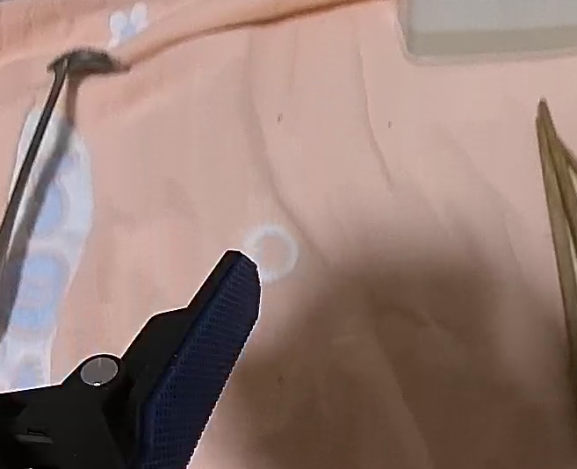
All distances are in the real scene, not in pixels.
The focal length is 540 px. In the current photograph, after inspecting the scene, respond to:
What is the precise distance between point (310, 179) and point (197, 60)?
0.13 meters

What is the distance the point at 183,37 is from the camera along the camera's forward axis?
0.36 meters

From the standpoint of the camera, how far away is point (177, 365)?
0.09m

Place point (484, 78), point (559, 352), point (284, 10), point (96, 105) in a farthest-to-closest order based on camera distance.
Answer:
point (284, 10), point (96, 105), point (484, 78), point (559, 352)

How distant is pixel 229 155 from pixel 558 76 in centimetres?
20.7

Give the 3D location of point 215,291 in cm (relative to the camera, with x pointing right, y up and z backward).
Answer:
(-1.4, -1.1, -10.4)

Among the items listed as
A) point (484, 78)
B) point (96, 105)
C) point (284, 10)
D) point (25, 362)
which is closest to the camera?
point (25, 362)

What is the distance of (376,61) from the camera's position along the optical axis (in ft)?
1.08

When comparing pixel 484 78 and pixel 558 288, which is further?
pixel 484 78

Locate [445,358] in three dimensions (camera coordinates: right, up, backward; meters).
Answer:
(0.060, -0.052, -0.209)

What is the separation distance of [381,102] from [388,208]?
0.08m

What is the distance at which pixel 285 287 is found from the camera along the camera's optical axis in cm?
24.2

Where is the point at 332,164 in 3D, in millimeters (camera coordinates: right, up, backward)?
(23, 36, -281)

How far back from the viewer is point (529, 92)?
292mm

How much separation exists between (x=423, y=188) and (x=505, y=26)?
0.13 meters

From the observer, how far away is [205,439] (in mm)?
207

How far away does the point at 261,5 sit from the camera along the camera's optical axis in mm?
357

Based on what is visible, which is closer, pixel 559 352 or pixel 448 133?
pixel 559 352

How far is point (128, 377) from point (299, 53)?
0.30m

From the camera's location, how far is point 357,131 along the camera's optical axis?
11.54 inches

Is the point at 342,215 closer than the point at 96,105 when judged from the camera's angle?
Yes

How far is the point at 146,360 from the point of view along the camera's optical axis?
89mm

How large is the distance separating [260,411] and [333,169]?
13.1 centimetres
